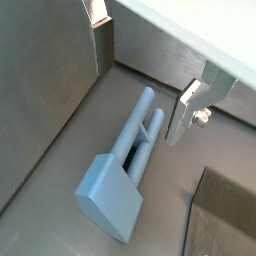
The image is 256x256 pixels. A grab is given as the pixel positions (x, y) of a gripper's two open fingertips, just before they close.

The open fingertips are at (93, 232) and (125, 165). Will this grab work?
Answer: Yes

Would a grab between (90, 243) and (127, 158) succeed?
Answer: Yes

